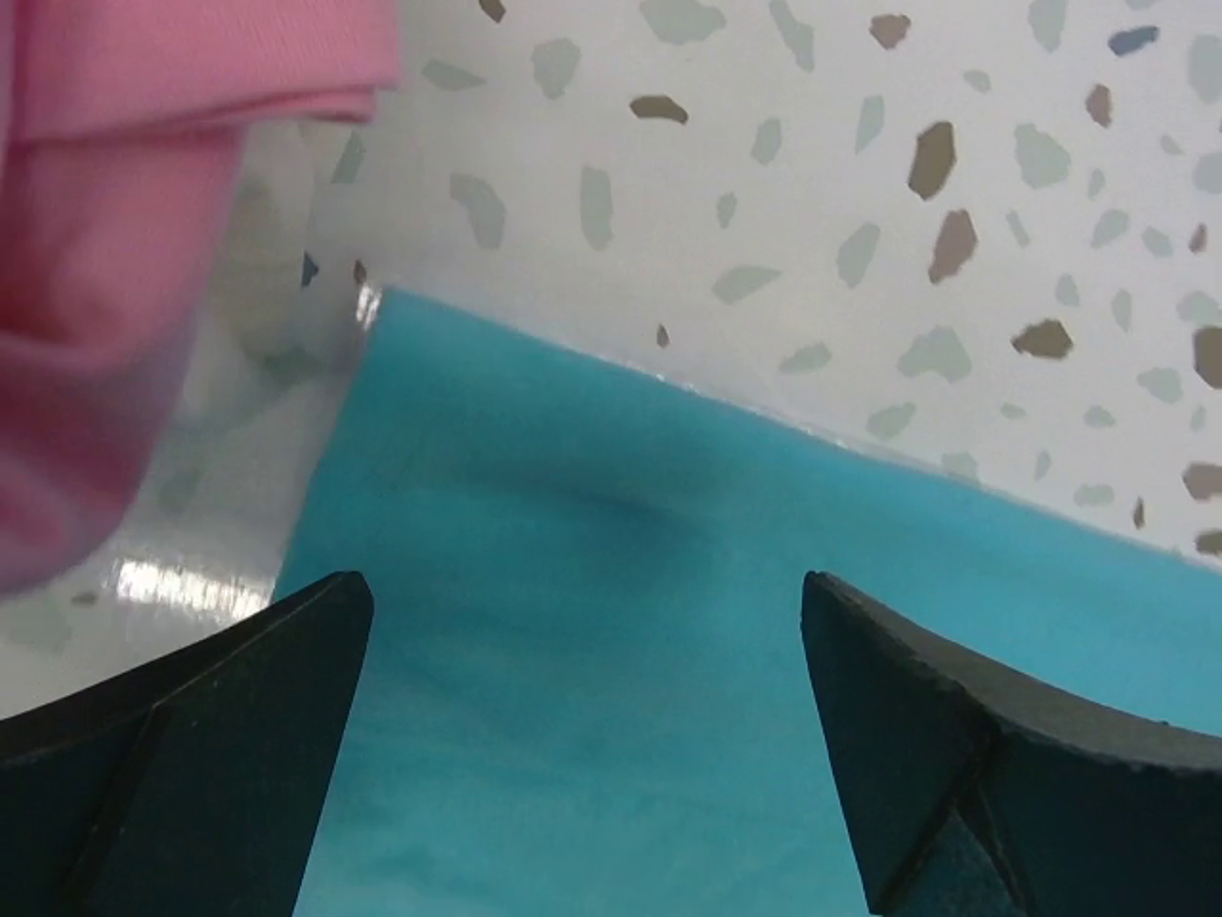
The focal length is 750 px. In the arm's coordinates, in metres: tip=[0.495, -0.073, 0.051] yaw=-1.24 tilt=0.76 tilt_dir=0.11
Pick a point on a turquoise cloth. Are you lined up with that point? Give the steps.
Turquoise cloth: pixel (583, 539)
Going straight down, the gripper lands at: (557, 547)
Gap right in the image ≈ 0.006 m
Gap up in the image ≈ 0.002 m
Image right, in the arm's axes = (cos(yaw), sin(yaw)) = (cos(-1.24), sin(-1.24)) = (0.325, -0.946)
Image up, in the arm's axes = (-sin(yaw), cos(yaw)) = (0.946, 0.325)
Move = gap right × image right + gap up × image up = 0.006 × (0.325, -0.946) + 0.002 × (0.946, 0.325) = (0.004, -0.005) m
New position = tip + move = (0.495, -0.073) + (0.004, -0.005) = (0.499, -0.078) m
Length of the move = √(0.004² + (-0.005)²) = 0.006 m
Lined up (within 0.02 m)? 0.006 < 0.02, so yes
